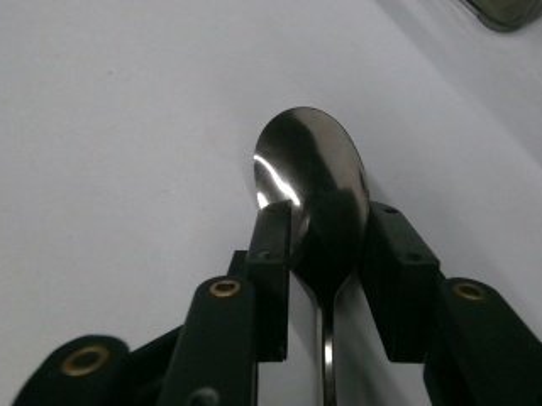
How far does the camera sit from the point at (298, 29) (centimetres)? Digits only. 14.2
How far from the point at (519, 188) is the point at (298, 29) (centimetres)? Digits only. 9.8
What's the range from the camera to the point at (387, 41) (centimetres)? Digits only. 13.8
